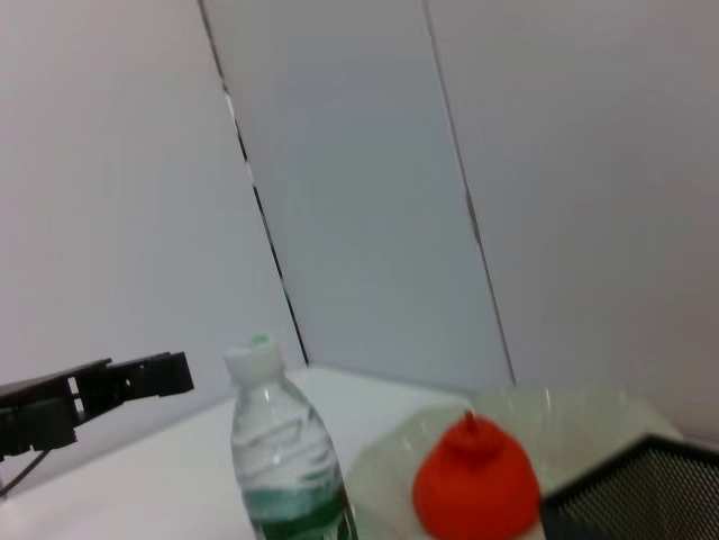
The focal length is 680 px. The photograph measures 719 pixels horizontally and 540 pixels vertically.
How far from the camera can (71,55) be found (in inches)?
31.71

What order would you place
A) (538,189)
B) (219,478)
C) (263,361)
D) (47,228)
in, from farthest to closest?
(47,228)
(219,478)
(538,189)
(263,361)

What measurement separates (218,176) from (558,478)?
599 millimetres

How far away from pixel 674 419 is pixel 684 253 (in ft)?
0.438

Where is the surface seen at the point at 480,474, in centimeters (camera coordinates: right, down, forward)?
(7.3, 13.1, 44.3)

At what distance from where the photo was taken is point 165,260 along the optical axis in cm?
87.0

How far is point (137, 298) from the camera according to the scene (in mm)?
851

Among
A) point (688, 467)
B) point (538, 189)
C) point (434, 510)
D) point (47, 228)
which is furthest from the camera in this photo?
point (47, 228)

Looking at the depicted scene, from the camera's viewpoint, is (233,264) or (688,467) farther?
(233,264)

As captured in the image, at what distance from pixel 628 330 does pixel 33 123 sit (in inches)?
26.41

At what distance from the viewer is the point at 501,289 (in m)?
0.621

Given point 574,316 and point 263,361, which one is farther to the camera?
point 574,316

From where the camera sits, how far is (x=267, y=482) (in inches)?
15.13

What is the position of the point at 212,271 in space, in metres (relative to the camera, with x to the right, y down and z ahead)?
(-0.205, 0.000, 0.904)

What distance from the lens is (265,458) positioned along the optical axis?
0.384 meters

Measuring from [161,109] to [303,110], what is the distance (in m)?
0.204

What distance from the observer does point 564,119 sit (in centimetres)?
51.3

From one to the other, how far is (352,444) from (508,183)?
289 millimetres

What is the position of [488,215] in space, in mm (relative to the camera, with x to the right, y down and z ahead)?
(107, -50, 604)

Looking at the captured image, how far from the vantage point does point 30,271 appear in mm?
786

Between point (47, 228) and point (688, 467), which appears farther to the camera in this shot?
point (47, 228)

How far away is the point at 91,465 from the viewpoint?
802 millimetres

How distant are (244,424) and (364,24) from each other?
427 mm
